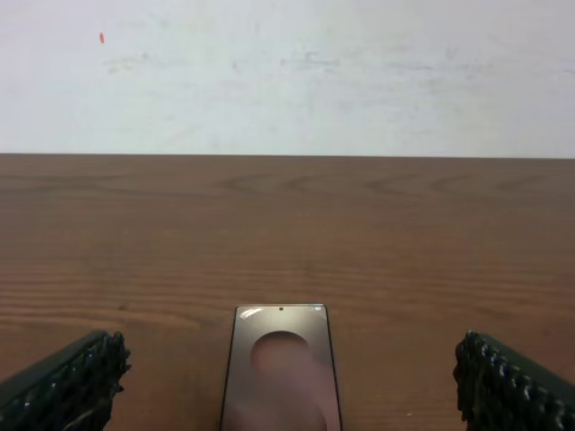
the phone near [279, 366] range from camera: 11 inches.
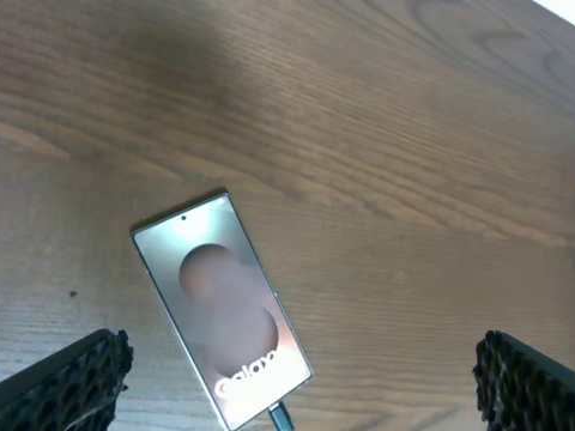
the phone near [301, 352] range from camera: 12 inches.
